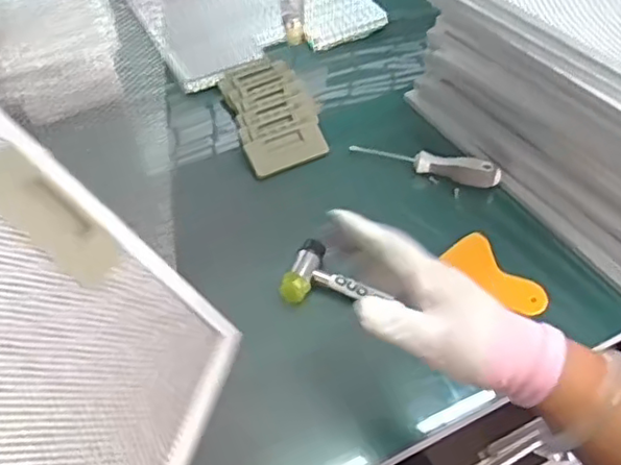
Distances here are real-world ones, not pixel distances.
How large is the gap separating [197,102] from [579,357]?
518 mm

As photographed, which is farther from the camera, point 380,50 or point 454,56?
point 380,50

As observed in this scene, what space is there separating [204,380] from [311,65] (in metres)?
1.31

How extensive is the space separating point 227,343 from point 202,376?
29 millimetres

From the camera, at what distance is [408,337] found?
1.304ft

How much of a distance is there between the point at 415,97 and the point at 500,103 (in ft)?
0.41

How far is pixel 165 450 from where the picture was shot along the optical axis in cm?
36.2

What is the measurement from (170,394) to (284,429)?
0.33 meters

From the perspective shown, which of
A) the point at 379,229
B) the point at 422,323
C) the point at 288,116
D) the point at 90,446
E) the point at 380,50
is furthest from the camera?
the point at 380,50

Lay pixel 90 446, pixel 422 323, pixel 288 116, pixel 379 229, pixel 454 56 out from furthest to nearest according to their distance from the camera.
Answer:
pixel 288 116
pixel 454 56
pixel 379 229
pixel 422 323
pixel 90 446

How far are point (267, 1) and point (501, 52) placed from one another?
375mm

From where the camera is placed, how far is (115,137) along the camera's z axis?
74.2 cm

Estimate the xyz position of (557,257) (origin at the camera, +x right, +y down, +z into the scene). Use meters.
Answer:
(0.255, 0.025, 0.689)

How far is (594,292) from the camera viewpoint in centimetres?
67.2

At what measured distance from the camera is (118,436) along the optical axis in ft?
1.13

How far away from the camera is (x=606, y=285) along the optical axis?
2.113 feet

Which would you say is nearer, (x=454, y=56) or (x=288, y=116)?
(x=454, y=56)

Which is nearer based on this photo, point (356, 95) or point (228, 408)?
point (228, 408)

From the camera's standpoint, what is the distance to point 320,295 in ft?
2.04

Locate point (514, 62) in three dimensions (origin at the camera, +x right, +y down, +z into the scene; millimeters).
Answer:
(183, -154, 601)

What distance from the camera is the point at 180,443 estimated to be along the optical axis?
0.37 meters

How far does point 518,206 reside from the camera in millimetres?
692

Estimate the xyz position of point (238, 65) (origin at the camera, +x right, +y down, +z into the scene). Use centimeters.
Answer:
(-8.4, -19.6, 77.8)
